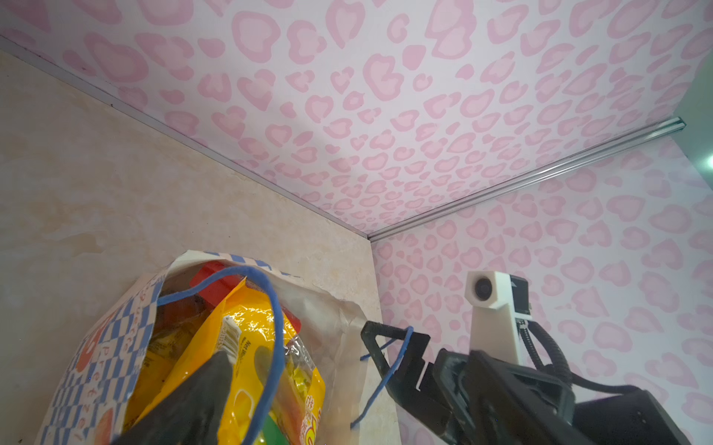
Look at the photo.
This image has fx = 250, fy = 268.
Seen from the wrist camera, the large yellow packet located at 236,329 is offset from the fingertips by 0.095 m to the left.
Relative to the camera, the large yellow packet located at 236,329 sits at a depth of 0.217 m.
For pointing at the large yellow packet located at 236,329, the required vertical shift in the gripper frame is down.
